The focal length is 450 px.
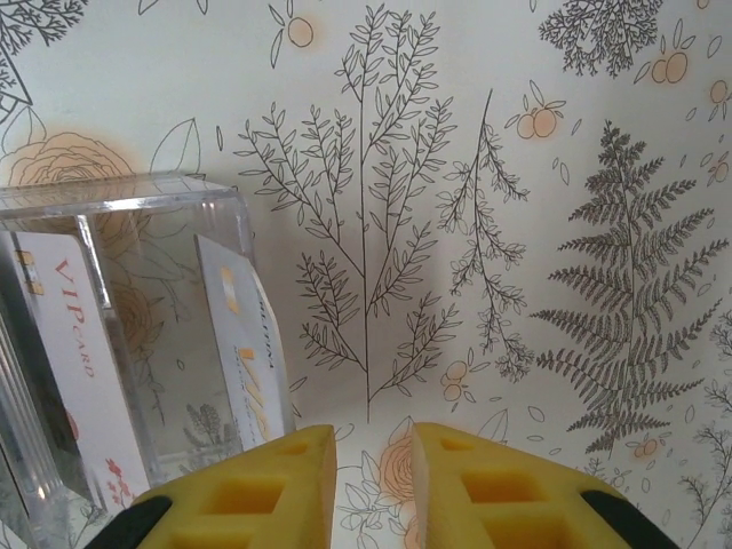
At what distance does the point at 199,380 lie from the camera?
0.547 feet

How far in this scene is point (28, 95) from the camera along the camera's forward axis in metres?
0.131

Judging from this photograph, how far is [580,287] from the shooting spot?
0.193m

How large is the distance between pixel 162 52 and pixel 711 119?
21.2 cm

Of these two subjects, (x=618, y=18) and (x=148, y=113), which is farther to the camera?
(x=618, y=18)

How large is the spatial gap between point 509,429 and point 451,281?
8.1 centimetres

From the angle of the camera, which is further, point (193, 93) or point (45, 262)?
point (193, 93)

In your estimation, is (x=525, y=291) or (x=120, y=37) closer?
(x=120, y=37)

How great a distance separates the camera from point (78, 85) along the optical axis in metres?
0.133

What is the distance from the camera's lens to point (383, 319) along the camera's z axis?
0.177 meters

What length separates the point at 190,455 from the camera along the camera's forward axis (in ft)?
0.573

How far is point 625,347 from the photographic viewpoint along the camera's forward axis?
8.21 inches

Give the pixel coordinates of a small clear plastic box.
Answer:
[126, 217]

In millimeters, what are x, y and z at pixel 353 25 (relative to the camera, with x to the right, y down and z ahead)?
(-5, -81, 145)

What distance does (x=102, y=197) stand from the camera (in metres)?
0.118

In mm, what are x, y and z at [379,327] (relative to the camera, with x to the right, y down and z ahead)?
(4, 21, 177)

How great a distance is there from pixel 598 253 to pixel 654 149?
4.8 centimetres

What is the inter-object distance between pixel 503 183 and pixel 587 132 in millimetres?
40
